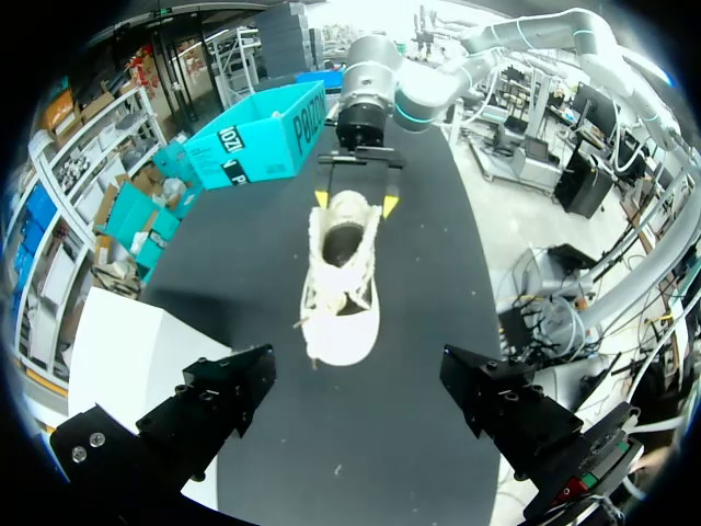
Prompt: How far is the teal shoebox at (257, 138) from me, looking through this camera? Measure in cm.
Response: 40.1cm.

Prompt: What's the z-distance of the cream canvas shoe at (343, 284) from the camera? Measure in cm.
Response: 24.6cm.

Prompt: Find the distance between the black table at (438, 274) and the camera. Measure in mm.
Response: 331mm.

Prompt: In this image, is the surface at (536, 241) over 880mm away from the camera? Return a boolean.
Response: True

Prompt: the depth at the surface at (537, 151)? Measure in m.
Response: 1.267m.

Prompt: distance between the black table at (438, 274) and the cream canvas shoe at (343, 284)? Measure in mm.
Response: 161mm.

